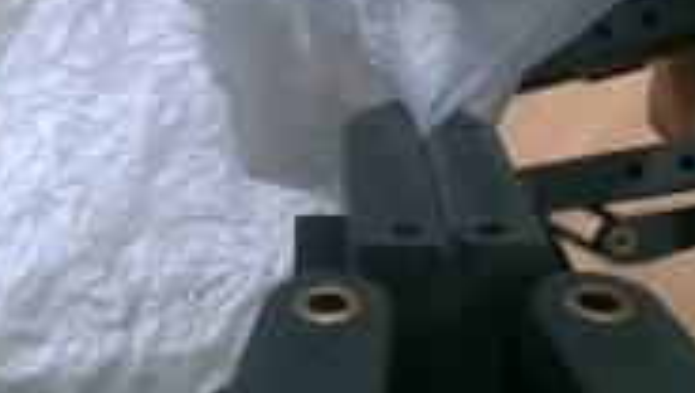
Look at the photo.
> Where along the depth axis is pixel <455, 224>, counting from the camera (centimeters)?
8.5 cm.
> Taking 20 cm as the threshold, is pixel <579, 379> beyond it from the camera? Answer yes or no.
No.
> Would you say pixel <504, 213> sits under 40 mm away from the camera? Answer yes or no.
No.
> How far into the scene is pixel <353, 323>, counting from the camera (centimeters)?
7.1 cm.
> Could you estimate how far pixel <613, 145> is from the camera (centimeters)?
44.4 cm.
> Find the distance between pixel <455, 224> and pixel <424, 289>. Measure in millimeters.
8 mm.
